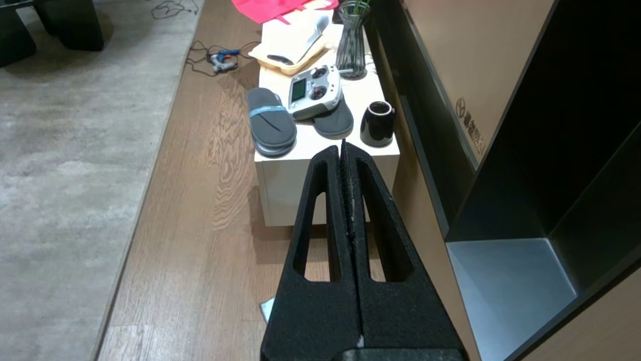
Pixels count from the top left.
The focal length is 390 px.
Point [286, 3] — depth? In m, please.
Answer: 1.56 metres
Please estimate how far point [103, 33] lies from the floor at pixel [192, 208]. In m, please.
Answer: 1.46 metres
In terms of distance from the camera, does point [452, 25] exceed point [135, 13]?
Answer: no
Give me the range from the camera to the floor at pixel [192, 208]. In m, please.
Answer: 1.38 metres
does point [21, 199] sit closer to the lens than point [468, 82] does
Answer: no
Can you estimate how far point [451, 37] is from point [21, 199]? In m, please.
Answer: 1.54 metres
